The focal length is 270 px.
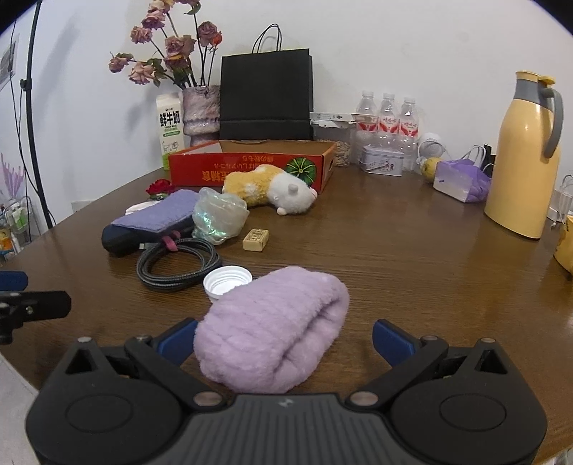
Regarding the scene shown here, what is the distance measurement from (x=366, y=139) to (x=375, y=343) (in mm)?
682

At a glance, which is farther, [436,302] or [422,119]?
[422,119]

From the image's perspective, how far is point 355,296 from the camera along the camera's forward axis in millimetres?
226

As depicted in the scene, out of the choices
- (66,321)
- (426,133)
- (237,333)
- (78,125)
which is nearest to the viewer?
(237,333)

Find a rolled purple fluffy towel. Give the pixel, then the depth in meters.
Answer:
(275, 325), 0.114 meters

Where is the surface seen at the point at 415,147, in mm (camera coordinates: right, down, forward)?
(368, -317, 649)

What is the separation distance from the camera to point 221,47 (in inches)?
24.80

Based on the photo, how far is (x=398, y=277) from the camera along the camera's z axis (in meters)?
0.249

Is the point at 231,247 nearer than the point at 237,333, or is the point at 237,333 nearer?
the point at 237,333

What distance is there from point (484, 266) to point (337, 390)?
25.6 centimetres

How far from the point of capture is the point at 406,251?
0.958 ft

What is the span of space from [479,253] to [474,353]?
0.991 feet

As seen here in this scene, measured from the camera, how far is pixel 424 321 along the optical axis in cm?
19.7

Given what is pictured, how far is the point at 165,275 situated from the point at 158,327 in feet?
0.240

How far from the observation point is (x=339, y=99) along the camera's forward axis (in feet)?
2.185

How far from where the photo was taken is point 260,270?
0.856 feet

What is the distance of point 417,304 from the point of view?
21.5 cm

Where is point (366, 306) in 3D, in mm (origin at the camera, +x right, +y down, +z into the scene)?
(66, 41, 215)
